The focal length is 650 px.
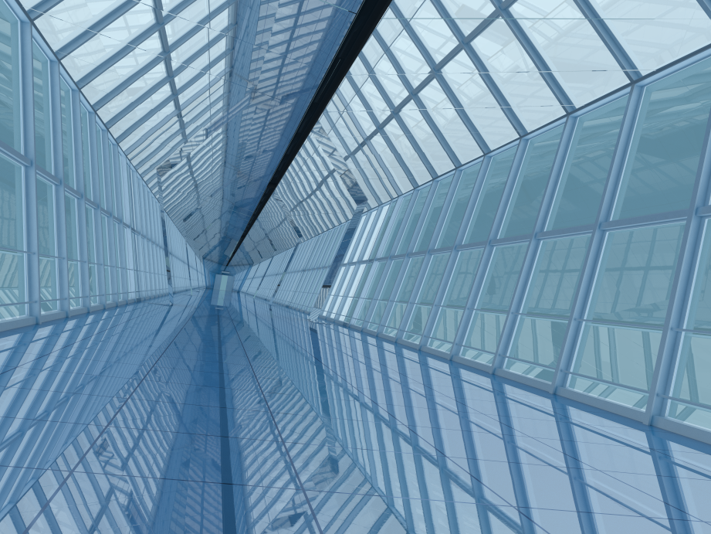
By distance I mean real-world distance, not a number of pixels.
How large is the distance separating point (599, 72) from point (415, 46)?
10.8 feet

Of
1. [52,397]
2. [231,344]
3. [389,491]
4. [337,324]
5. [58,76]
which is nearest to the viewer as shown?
[389,491]

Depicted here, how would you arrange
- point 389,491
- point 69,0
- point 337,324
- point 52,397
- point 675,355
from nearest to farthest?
point 389,491 → point 52,397 → point 675,355 → point 69,0 → point 337,324

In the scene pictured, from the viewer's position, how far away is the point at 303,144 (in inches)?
496

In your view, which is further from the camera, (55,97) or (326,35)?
(55,97)

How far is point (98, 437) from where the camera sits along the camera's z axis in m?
3.84

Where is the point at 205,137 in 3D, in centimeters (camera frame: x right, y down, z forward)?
(-339, -283, 1460)

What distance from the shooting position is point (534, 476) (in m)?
4.30

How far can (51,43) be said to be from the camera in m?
10.8

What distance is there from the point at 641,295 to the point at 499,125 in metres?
29.5

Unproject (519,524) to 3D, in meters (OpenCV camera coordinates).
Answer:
(0.71, 1.06, 3.31)

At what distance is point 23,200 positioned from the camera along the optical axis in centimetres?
4163

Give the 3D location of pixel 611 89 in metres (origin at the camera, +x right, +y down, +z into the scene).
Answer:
(4.07, -2.72, 10.05)

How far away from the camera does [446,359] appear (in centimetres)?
1320

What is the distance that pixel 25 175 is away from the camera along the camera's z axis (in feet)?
32.4

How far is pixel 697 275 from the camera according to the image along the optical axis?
4072cm

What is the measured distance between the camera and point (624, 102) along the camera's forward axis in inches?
1632

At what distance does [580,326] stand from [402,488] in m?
6.35

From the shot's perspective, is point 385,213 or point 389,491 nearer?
point 389,491

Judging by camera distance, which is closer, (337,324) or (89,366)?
(89,366)

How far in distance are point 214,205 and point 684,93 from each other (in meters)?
33.3

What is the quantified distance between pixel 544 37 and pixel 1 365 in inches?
248

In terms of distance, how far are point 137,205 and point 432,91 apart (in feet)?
50.4
